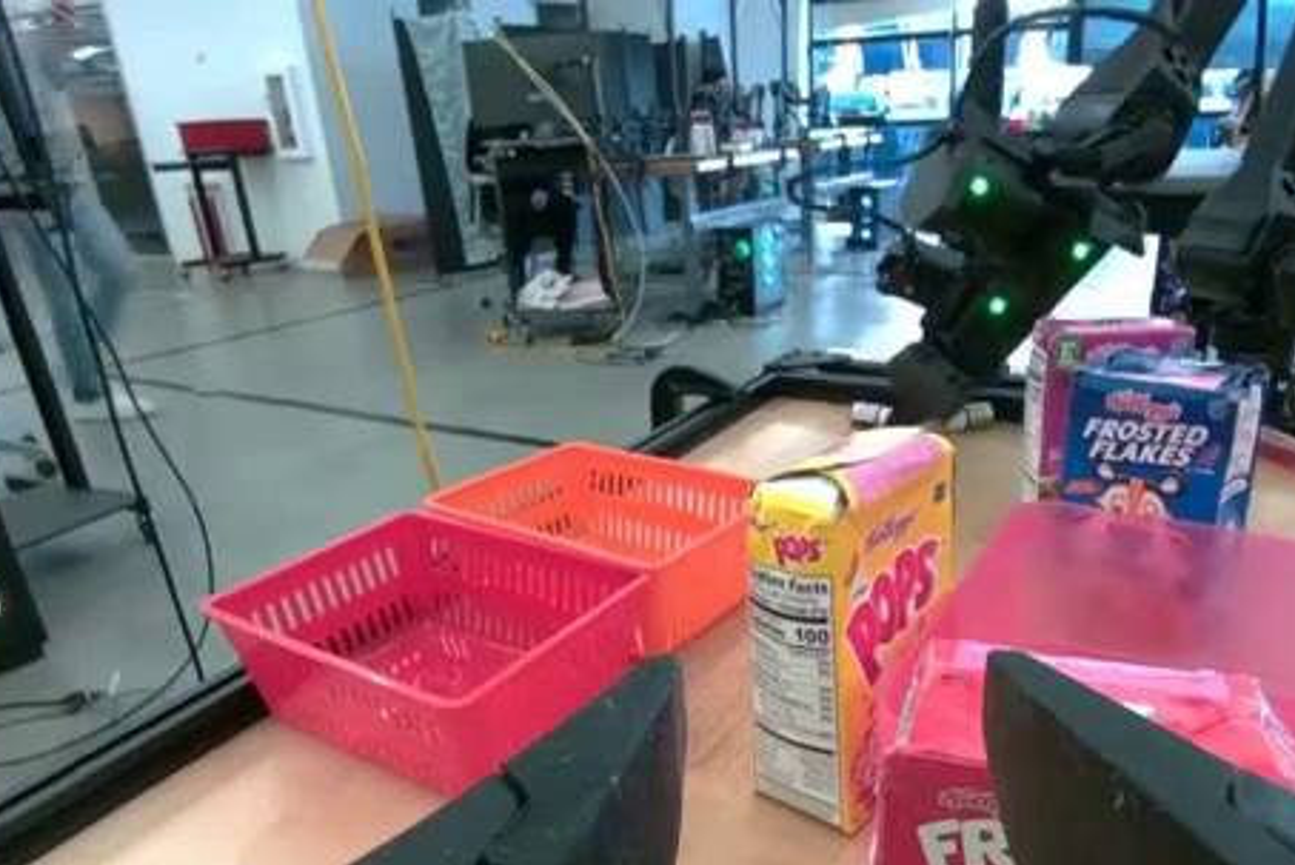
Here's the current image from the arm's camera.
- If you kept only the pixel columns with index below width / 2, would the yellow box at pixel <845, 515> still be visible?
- no
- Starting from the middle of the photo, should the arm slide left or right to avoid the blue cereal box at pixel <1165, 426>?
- left
